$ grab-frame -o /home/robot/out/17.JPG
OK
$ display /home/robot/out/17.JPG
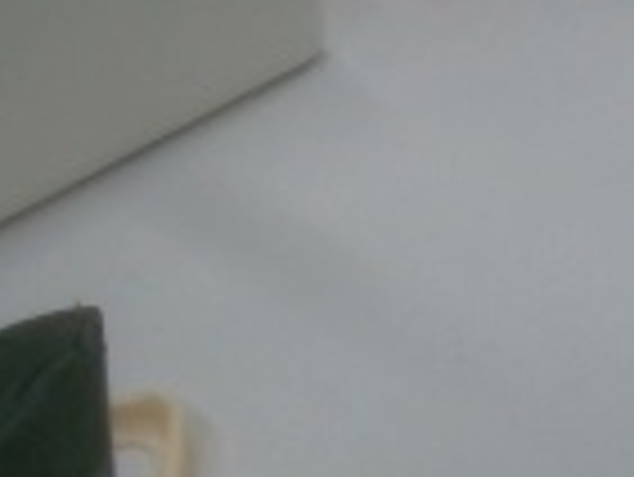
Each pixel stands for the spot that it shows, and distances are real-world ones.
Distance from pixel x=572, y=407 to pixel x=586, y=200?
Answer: Roughly 9.1cm
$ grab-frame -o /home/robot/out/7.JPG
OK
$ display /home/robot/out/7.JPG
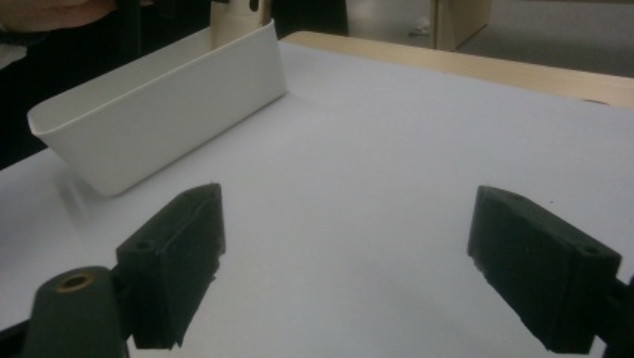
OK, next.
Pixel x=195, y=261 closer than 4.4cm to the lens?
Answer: No
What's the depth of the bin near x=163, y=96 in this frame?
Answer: Roughly 33.9cm
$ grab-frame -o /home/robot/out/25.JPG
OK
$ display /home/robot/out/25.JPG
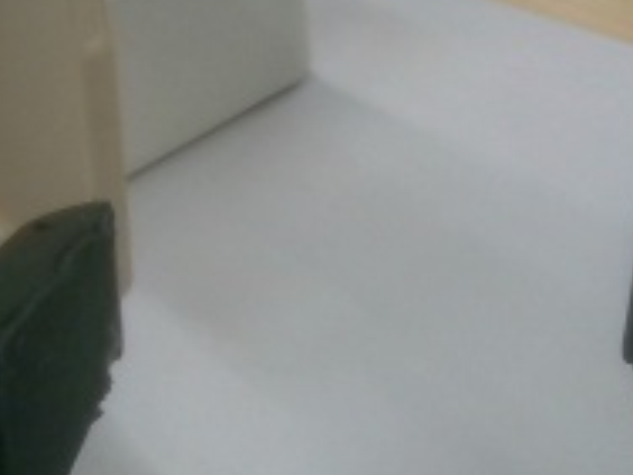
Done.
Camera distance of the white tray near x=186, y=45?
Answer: Roughly 34.3cm
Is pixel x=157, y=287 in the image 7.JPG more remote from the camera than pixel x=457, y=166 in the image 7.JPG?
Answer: No
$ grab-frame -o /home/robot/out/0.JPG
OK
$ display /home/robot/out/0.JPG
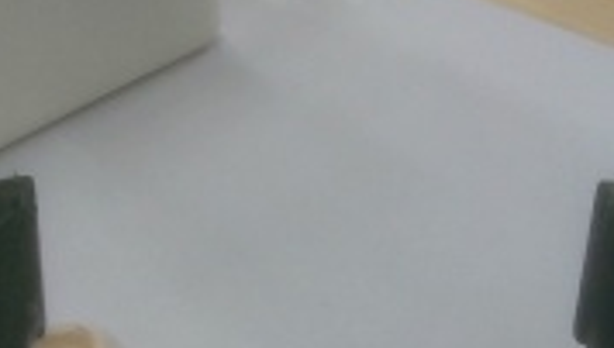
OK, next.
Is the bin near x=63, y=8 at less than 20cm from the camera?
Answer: No
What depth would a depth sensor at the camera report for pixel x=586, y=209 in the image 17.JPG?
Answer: Roughly 32.4cm
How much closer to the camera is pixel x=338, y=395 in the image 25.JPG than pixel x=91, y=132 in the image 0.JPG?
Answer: 8.9cm
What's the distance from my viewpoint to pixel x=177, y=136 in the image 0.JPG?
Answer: Roughly 35.1cm
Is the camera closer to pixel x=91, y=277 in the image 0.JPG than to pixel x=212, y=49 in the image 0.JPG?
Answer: Yes
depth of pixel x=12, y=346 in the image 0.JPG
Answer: Roughly 8.3cm
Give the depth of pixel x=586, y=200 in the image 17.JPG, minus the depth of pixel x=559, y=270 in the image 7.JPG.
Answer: 26.1cm
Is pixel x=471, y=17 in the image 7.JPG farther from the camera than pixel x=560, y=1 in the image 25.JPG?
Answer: Yes
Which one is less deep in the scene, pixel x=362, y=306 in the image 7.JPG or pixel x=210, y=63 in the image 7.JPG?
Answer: Pixel x=362, y=306 in the image 7.JPG
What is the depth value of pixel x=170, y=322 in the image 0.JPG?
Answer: Roughly 27.2cm
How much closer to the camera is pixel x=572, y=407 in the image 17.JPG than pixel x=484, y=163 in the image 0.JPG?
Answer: 6.8cm
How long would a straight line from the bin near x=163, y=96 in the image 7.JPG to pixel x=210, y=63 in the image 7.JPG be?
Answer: Roughly 6.1cm
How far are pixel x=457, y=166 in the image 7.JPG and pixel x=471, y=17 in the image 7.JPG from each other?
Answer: Roughly 199.2cm
